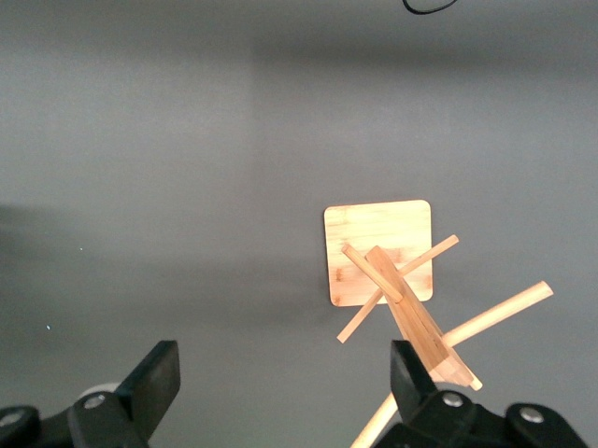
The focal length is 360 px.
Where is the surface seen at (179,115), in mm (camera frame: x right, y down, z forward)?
(-188, -170, 555)

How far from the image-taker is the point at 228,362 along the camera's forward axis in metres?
0.618

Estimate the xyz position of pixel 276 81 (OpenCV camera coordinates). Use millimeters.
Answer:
(-38, -216, 541)

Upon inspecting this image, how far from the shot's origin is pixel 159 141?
56.3cm

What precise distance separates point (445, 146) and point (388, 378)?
39.2 centimetres

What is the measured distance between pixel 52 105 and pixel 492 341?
0.802 meters

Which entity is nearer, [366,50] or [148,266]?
[366,50]

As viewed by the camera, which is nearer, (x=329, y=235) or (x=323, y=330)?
(x=329, y=235)

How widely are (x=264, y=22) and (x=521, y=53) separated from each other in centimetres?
37.8

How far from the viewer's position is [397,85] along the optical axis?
535 mm

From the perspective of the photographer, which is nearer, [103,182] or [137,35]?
[137,35]

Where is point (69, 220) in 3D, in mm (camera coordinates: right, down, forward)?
(-382, -8, 591)

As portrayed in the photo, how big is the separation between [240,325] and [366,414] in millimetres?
269

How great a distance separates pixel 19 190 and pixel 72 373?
12.94 inches

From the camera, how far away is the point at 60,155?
57.4 centimetres

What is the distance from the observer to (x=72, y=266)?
1.979 ft

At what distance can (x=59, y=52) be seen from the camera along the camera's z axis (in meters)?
0.549

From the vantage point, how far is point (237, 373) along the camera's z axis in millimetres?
621

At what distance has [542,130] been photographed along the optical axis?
535mm

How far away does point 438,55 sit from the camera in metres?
0.526

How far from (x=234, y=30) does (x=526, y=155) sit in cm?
47.7
